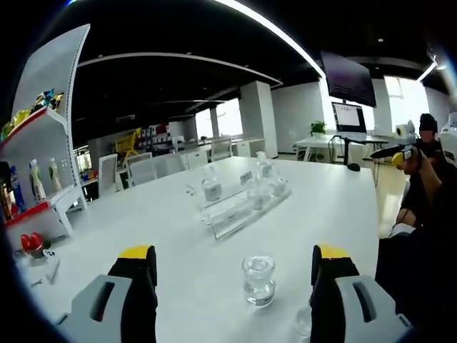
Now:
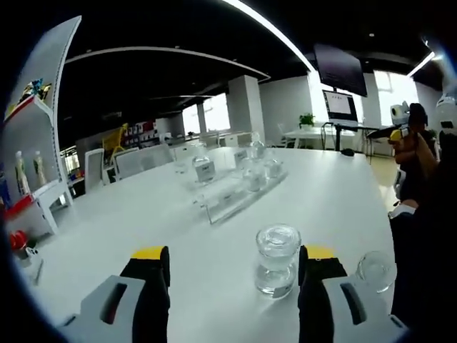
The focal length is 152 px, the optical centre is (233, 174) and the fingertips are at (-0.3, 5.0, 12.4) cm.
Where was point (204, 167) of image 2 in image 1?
[212, 189]
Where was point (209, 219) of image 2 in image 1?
[214, 235]
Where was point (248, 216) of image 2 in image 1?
[249, 234]
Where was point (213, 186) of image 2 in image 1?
[219, 206]
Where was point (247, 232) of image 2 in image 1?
[247, 249]
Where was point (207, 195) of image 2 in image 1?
[213, 214]
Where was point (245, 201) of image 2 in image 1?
[249, 219]
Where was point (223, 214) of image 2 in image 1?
[227, 230]
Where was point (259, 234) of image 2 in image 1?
[244, 262]
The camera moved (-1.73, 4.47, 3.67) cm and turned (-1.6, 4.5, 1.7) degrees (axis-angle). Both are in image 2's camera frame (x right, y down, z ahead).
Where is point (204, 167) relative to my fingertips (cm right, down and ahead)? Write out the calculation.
Match in image 1: (212, 189)
Lens distortion: small
Without the rotation = (212, 189) rotated by (1.6, -4.5, -1.7) degrees = (200, 186)
Shift in y = 186 - 167 = 19 px
Pixels from centre = 186 - 174 = 12 px
Depth = (focal length × move down - pixels from centre × move ahead) / shift = (152 × 4.47 - 12 × 3.67) / 19 = (679.44 - 44.04) / 19 = 635.4 / 19 = 33.4 cm
Right of the camera = (x - centre x) × depth / focal length = (204 - 233) × 33.4 / 152 = -6.4 cm
Down from the camera = (y - centre y) × depth / focal length = (167 - 174) × 33.4 / 152 = -1.5 cm
From the fingertips = (right, down, depth) - fingertips = (-6.4, -1.5, 33.4) - (-0.3, 5.0, 12.4) = (-6.1, -6.5, 21.0) cm
Between the fingers? no
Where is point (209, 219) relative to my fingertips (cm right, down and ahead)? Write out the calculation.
Match in image 1: (214, 235)
Lens distortion: too large to triangulate
Depth by eye ≈ 29.9 cm
Right of the camera ≈ -4.8 cm
Down from the camera ≈ 9.4 cm
From the fingertips = (right, down, depth) - fingertips = (-4.8, 9.4, 29.9) - (-0.3, 5.0, 12.4) = (-4.5, 4.4, 17.5) cm
Between the fingers? no
